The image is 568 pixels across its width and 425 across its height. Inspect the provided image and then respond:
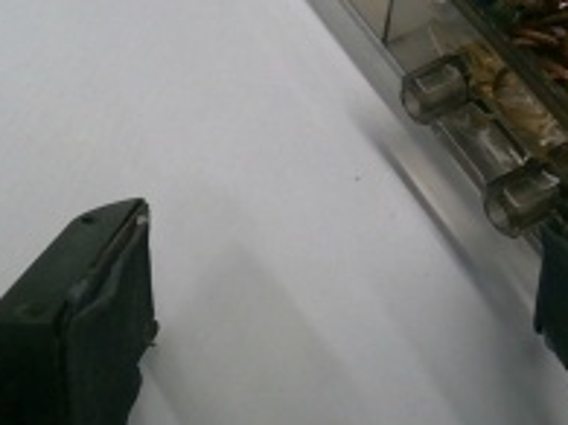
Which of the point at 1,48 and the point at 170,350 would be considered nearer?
the point at 170,350

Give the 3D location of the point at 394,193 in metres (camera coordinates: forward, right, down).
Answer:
(0.121, 0.021, -0.004)

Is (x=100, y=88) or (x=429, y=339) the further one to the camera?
(x=100, y=88)

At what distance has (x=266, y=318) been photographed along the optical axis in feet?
0.362

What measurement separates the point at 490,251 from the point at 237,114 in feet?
0.185

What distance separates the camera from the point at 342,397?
0.104 m

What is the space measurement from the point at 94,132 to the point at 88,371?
2.74 inches

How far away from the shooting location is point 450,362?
10.6cm

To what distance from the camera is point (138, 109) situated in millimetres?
131

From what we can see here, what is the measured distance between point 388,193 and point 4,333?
7.6 cm

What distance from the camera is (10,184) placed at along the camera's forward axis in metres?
0.123

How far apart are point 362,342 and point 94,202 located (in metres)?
0.056

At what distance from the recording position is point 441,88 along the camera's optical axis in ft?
0.310

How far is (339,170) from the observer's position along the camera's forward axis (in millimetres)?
123

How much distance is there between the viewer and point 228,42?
0.454 ft

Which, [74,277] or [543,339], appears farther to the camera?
[543,339]

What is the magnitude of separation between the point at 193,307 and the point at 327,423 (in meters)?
0.030

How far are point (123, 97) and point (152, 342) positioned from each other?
53 millimetres

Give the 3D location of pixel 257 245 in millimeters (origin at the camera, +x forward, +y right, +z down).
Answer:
(116, -5, 6)

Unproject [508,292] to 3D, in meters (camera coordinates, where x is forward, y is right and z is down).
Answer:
(0.112, 0.040, 0.014)

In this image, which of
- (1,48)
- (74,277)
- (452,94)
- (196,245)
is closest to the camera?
(74,277)

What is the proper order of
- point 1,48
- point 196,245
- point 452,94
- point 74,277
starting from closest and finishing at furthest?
point 74,277, point 452,94, point 196,245, point 1,48

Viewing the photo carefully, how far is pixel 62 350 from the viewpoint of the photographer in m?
0.064
